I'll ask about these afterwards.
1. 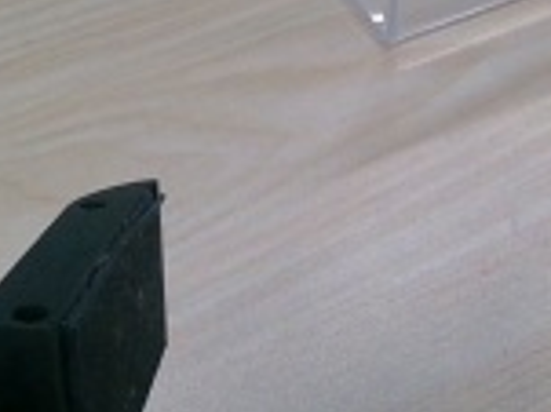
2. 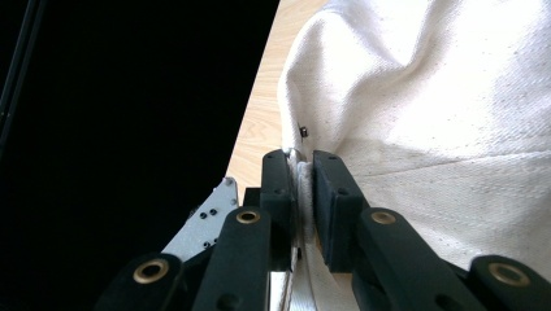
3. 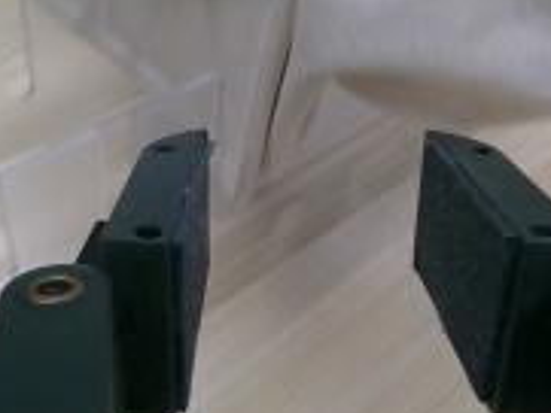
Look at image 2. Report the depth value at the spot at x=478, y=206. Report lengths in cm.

16.0

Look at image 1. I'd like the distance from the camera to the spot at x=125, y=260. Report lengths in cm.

9.0

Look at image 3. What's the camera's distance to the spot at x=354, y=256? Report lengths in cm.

23.6

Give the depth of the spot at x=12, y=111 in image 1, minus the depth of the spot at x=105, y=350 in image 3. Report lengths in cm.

13.4

